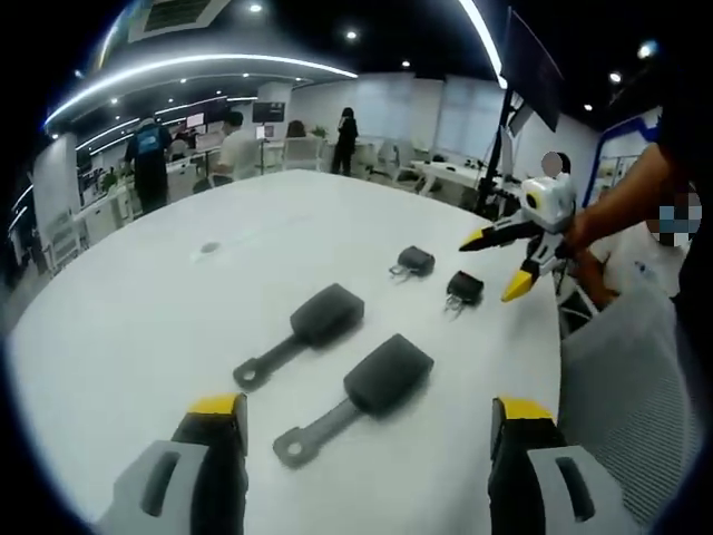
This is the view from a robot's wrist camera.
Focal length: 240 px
Between pixel column 295, row 281 and pixel column 197, row 390, the object deeper in the scene is pixel column 295, row 281.
Pixel column 422, row 340 is at a depth of 25.6 cm.
Judging by eye, pixel column 252, row 234 is 43.9 cm from the camera.
In the comparison between pixel column 345, row 333 and pixel column 427, row 129, the closer to the camera is pixel column 345, row 333.
The z-distance from the camera to pixel column 252, row 252 is 38.0 cm.
The 3D distance between pixel column 295, row 281 and pixel column 252, row 234 comes to 20.4 cm.
